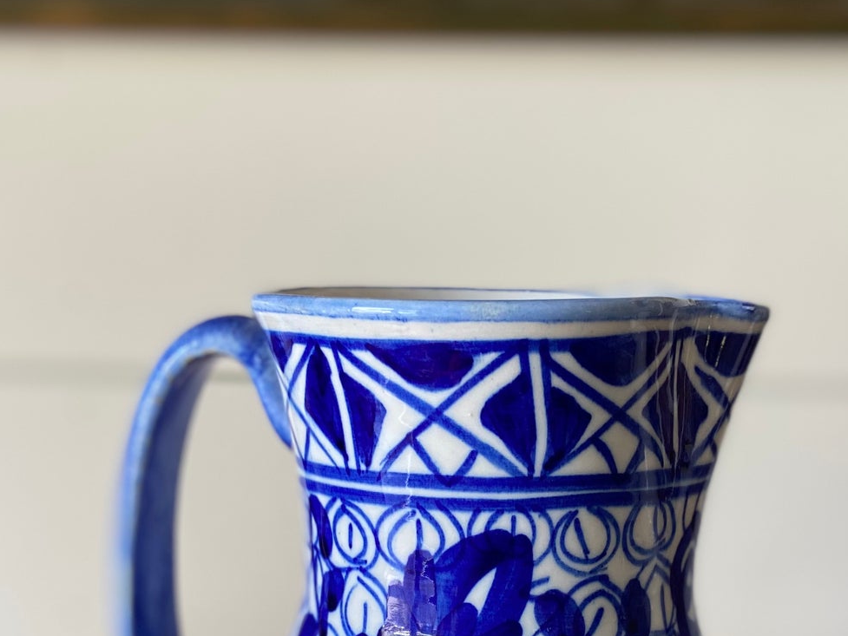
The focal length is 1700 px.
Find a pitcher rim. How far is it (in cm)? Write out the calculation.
Pixel: (503, 304)
Edges: (253, 299), (765, 310)
Apparent size = √((765 − 253)² + (310 − 299)²) = 512 px
Physical size ≈ 9.5 cm
Distance = focal length × physical size ÷ apparent size = 1700 × 9.5 ÷ 512 = 31.5 cm
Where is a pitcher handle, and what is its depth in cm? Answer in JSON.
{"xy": [154, 564], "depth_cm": 39.6}
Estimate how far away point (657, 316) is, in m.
0.32
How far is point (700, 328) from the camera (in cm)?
33.1
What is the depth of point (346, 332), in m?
0.32
